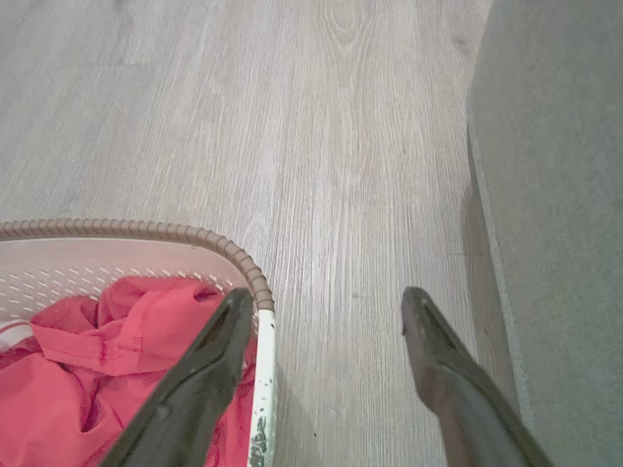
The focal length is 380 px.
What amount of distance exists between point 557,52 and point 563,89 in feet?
0.08

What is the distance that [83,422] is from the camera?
26.8cm

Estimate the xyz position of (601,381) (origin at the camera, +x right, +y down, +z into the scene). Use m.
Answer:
(0.121, 0.062, 0.151)

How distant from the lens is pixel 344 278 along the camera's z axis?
373mm

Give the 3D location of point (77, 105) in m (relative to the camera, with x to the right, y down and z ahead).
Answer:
(-0.324, -0.178, 0.529)

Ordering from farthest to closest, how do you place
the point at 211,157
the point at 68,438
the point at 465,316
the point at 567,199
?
the point at 211,157 → the point at 465,316 → the point at 68,438 → the point at 567,199

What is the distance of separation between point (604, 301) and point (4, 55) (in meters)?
0.82

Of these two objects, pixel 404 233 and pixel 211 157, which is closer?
pixel 404 233

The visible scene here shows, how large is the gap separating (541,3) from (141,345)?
326 millimetres

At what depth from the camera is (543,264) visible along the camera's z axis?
0.656ft

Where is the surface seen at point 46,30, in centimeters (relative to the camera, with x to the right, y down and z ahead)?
(-43.4, -33.2, 62.2)

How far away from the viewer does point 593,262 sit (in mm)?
161

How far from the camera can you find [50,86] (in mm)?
554

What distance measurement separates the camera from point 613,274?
0.15 m

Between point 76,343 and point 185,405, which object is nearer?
point 185,405

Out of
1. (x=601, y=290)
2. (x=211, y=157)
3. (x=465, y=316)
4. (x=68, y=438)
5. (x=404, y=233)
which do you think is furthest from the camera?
(x=211, y=157)

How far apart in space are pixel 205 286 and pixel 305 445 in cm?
16.0

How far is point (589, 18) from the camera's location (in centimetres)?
16.8

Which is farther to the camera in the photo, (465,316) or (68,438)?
(465,316)

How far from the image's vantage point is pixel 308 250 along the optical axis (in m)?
0.39

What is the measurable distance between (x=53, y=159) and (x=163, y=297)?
0.35 m

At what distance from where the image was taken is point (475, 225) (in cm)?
38.2

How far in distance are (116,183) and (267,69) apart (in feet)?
0.82
